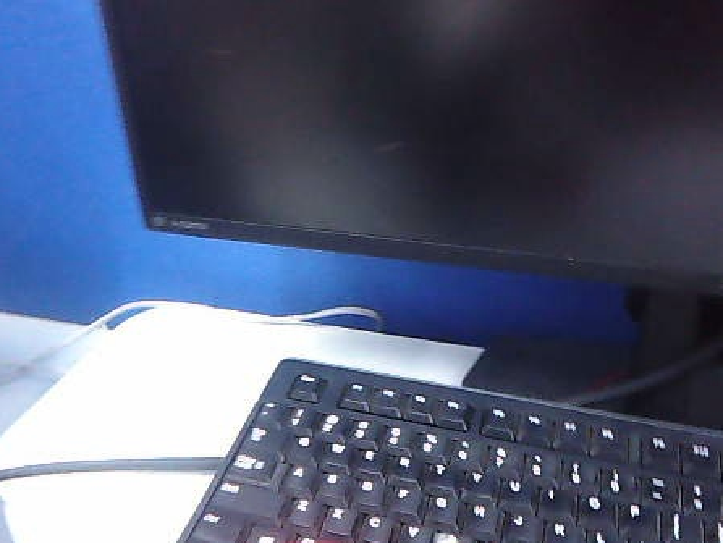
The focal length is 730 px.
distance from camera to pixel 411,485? around 37.6 centimeters
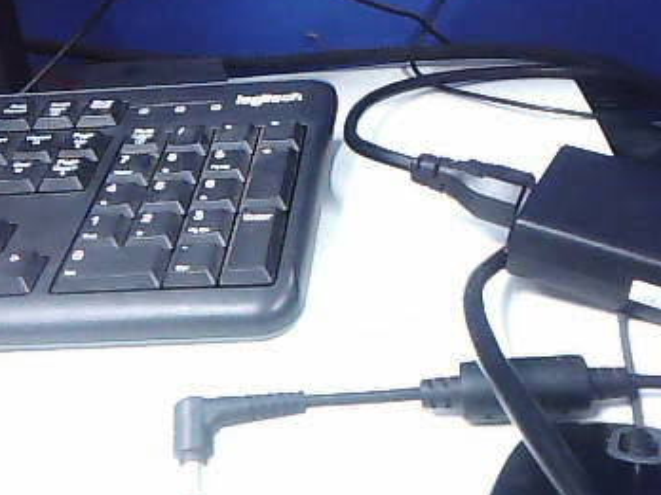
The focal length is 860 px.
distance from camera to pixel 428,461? around 23.7 centimeters
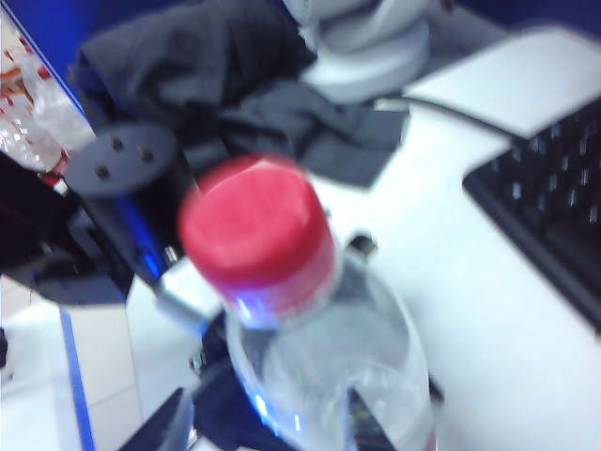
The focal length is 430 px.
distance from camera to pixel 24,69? around 99.3 centimeters
